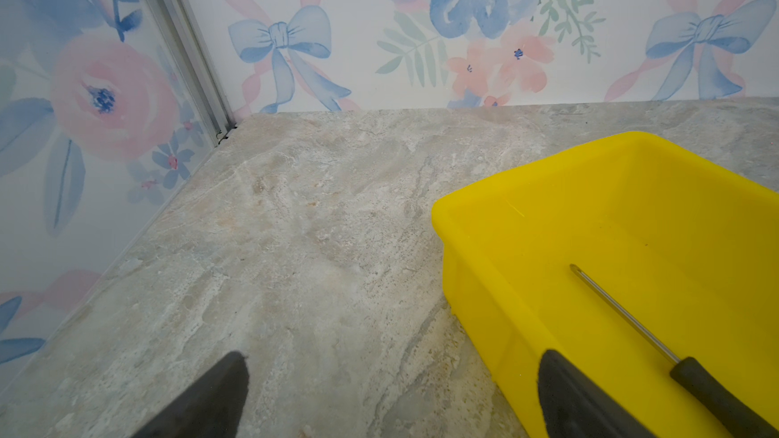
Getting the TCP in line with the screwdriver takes 16.5 cm to the right and 6.4 cm down.
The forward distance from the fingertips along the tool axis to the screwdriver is 1.5 cm.
